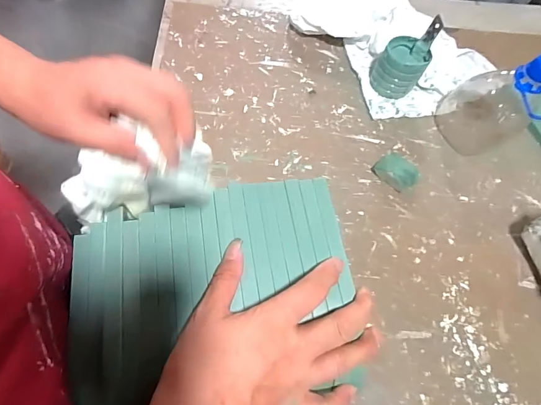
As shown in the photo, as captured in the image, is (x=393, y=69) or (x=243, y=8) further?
(x=243, y=8)

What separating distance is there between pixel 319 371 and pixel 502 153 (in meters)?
0.465

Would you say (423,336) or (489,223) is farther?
(489,223)

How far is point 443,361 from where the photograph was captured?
1.344 ft

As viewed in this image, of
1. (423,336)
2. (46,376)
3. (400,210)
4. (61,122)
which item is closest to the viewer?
(46,376)

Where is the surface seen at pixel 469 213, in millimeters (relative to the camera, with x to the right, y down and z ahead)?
(265, 14, 501)

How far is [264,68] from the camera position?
57.2 centimetres

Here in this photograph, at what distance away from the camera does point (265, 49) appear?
0.591m

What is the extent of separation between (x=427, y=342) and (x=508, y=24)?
63.9 cm

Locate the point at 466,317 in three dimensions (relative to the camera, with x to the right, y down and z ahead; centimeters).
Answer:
(22.7, 13.5, 43.5)

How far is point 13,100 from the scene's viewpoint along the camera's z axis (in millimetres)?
219

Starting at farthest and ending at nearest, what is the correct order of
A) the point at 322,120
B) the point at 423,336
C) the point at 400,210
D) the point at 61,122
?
the point at 322,120 → the point at 400,210 → the point at 423,336 → the point at 61,122

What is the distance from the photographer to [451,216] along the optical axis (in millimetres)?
493

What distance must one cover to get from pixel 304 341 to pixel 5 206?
197mm

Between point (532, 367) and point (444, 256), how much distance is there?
144 millimetres

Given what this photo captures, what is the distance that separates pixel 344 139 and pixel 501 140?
22.3 cm

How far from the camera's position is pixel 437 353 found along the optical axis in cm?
41.3

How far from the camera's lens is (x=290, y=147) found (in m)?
0.507

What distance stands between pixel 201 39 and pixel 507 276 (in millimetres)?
560

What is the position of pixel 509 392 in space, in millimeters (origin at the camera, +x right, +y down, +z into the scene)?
(256, 205, 407)

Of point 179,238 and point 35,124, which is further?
point 179,238

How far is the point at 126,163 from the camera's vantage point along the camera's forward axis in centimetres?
23.8

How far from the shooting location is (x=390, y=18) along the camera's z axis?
1.893 feet
